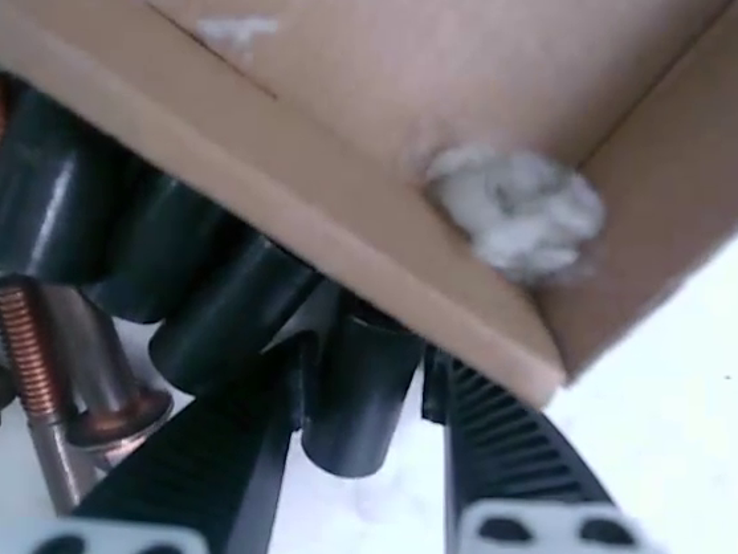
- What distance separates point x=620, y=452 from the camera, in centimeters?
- around 12.7 centimeters
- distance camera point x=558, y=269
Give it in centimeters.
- around 9.3 centimeters
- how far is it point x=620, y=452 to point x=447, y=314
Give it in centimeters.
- around 7.8 centimeters
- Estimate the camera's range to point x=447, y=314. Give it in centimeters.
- around 7.1 centimeters
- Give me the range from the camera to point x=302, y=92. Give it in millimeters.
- around 96 millimeters
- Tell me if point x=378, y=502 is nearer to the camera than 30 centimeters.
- yes
